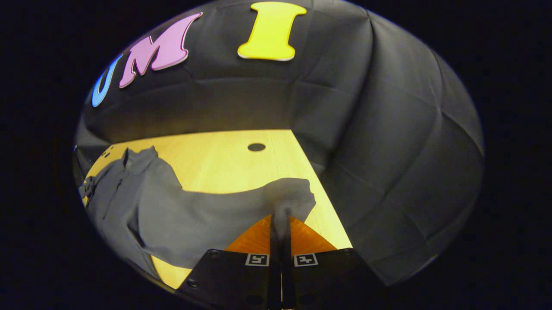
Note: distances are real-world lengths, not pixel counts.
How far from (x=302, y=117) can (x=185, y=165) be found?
415mm

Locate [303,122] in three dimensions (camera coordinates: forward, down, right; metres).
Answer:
(0.479, -0.150, 0.098)

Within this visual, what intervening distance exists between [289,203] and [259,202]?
0.171ft

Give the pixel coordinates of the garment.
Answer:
[142, 207]

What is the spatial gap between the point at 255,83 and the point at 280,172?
0.30 m

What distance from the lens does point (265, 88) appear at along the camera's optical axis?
371 mm

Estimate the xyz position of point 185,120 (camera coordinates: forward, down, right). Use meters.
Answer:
(0.411, -0.161, -0.338)

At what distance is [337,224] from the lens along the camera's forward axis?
193 mm

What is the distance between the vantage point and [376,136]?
1.130ft

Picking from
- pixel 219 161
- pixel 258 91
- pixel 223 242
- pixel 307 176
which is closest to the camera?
pixel 223 242

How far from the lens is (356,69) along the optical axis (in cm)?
30.3

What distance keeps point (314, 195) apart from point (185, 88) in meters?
0.49

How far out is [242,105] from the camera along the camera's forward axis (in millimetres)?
411

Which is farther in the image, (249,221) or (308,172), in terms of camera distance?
(308,172)

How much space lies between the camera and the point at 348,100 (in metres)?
0.38

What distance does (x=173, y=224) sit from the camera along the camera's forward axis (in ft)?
0.49

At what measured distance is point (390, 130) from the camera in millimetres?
299

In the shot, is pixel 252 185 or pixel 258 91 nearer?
pixel 252 185
